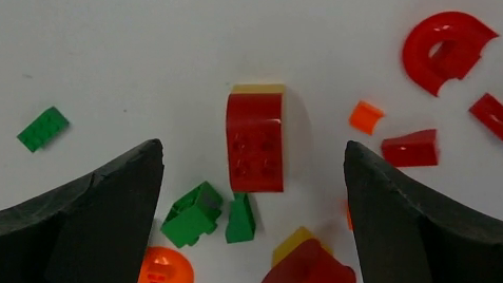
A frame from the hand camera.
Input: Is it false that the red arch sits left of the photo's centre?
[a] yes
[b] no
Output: a
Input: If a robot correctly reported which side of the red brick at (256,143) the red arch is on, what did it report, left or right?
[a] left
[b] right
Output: b
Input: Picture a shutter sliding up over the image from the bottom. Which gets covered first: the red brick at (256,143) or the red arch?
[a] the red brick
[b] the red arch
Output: a
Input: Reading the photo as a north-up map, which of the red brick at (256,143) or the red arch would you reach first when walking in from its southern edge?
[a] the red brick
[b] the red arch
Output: a
